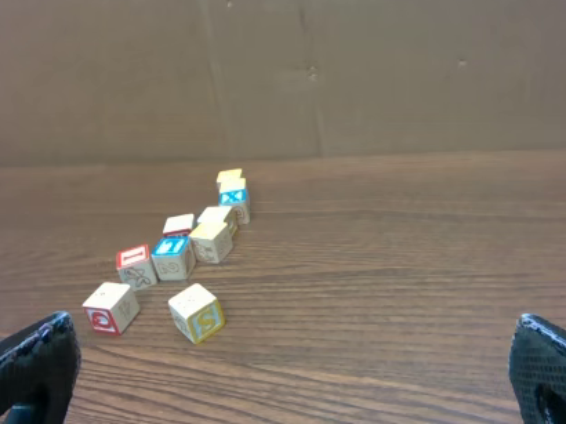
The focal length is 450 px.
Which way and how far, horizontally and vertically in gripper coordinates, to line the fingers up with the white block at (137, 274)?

14.8 cm left; 19.0 cm down

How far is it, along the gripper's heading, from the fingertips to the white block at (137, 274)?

27.2 cm

